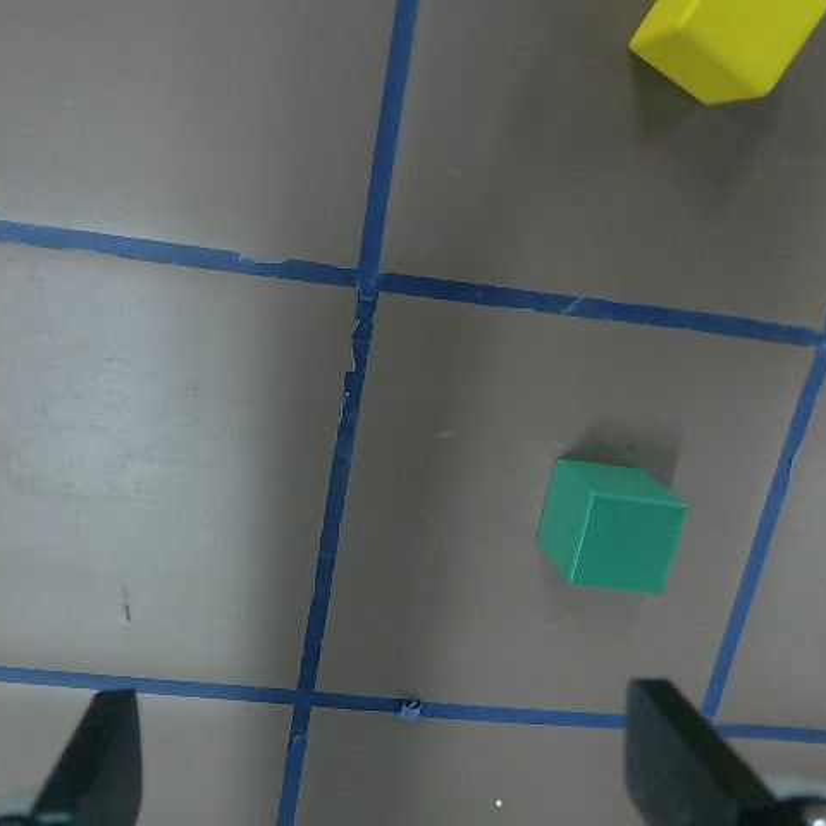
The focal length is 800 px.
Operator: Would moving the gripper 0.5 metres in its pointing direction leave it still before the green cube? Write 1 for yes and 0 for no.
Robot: 0
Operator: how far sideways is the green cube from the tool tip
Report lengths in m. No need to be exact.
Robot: Right by 0.13 metres.
